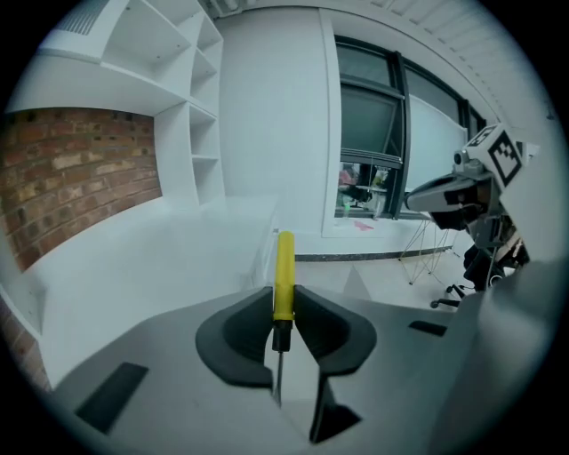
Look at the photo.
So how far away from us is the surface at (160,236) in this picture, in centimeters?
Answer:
31.5
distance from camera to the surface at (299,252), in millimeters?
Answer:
1280
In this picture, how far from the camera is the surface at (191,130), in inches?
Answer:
24.6
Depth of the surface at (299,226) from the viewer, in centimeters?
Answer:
118.7
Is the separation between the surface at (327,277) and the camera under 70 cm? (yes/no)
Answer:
No.
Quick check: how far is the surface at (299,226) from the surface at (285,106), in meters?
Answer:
0.980
